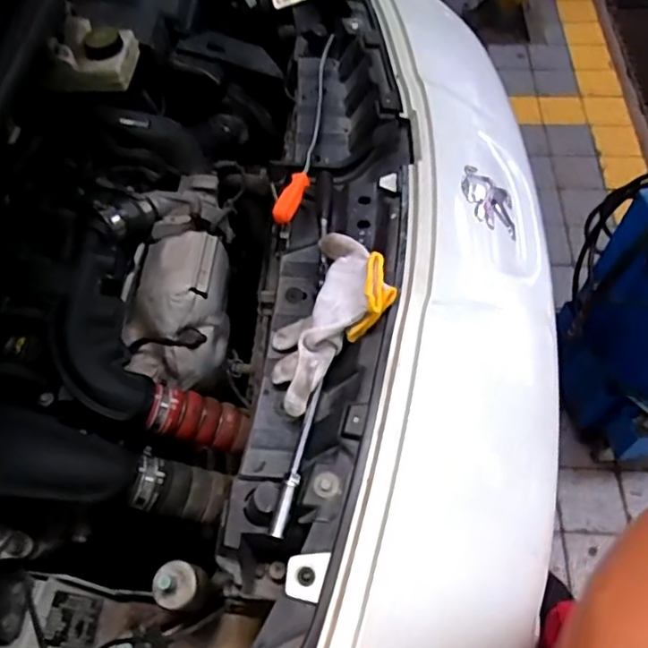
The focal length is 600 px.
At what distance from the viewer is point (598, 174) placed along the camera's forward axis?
197.2cm

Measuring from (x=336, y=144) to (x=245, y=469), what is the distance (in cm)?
49.6

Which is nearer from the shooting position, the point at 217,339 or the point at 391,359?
the point at 391,359

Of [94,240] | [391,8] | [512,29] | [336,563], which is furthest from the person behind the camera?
[512,29]

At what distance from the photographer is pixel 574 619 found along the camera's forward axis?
0.917ft

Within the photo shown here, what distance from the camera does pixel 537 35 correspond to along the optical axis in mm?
2323

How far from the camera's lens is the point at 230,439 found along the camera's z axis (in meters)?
0.769

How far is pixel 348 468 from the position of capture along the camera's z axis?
0.574 m

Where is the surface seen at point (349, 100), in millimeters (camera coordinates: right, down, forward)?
(39, -337, 912)

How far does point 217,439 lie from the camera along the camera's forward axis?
76.2 centimetres

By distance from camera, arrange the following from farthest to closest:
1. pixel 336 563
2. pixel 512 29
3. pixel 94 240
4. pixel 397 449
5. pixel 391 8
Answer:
pixel 512 29, pixel 391 8, pixel 94 240, pixel 397 449, pixel 336 563

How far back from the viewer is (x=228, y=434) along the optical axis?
30.23 inches

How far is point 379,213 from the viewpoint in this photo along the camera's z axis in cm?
73.6

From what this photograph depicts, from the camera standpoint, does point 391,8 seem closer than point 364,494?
No

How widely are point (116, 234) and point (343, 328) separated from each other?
1.327 ft

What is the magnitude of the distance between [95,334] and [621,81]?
2.162m

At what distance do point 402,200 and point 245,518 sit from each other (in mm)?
400

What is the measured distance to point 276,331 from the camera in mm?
717

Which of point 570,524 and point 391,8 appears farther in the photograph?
point 570,524

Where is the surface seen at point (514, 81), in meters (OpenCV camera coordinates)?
(0.686, -0.873, 2.176)

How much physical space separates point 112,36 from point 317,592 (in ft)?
2.441

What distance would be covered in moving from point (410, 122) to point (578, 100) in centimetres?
162.1

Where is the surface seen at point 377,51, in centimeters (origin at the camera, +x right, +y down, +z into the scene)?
(8.0, -40.8, 90.4)
